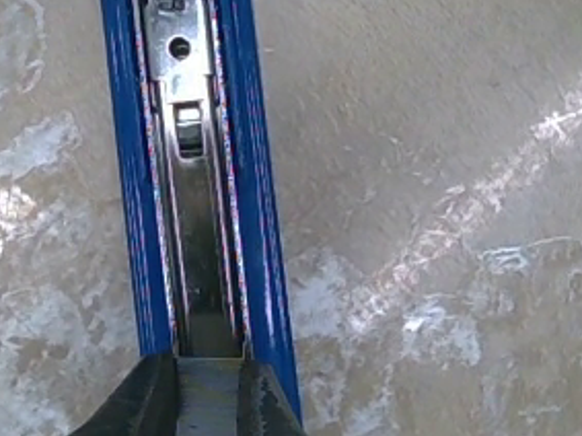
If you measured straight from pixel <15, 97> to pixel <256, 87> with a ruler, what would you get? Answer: 54 millimetres
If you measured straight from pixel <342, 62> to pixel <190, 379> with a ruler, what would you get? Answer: 80 millimetres
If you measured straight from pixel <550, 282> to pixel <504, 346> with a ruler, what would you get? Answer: 18 millimetres
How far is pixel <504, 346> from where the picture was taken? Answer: 193 millimetres
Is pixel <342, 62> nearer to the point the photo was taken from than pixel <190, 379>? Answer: no
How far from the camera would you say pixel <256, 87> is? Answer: 173 millimetres
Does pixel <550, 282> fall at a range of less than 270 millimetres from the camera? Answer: yes
